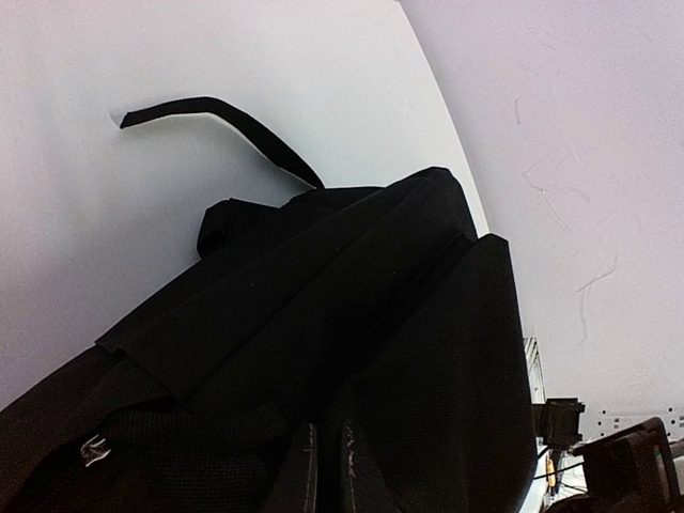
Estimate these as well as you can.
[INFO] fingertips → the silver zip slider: 70 mm
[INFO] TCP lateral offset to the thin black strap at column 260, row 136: left: 56 mm
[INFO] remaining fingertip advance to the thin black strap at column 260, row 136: 211 mm
